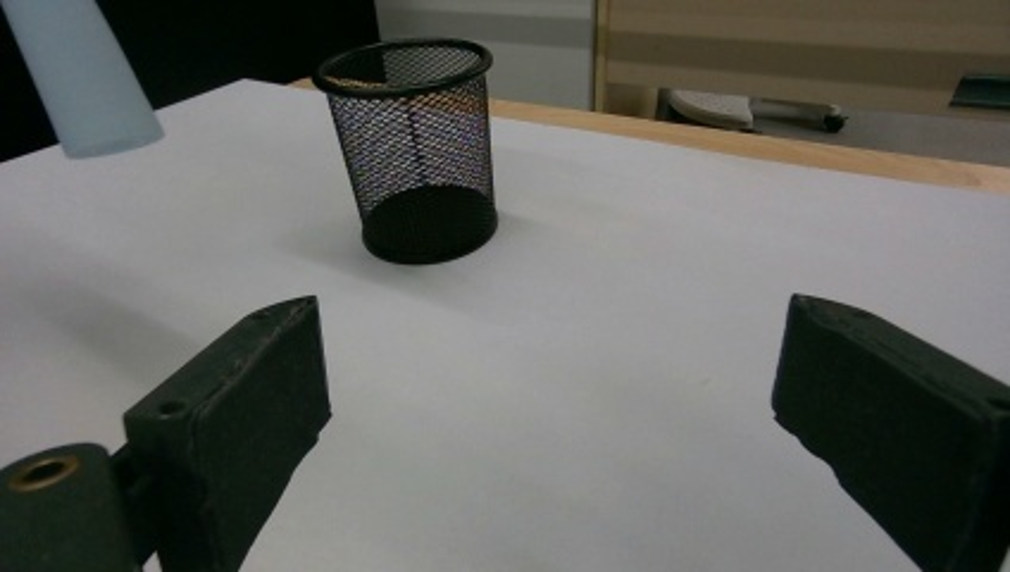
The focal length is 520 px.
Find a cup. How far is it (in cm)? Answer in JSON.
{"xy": [406, 86], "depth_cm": 22.9}
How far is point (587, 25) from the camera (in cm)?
136.8
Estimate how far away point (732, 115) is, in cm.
178.4
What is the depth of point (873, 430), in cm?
7.5
